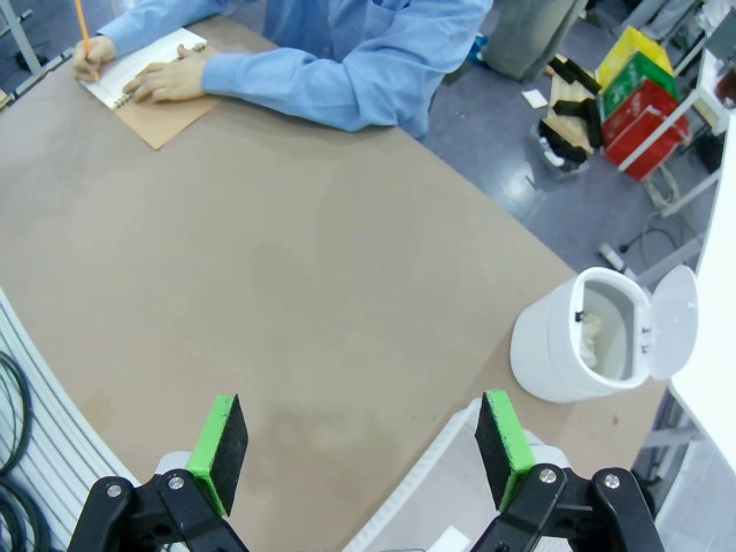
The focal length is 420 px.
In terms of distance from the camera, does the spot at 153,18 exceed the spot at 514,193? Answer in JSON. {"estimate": false}
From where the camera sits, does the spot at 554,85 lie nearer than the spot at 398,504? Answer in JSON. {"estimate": false}
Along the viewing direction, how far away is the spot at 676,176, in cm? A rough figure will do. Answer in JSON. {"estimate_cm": 205}
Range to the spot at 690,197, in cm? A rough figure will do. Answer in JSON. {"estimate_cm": 162}
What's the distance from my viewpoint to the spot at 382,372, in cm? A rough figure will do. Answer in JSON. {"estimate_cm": 48}
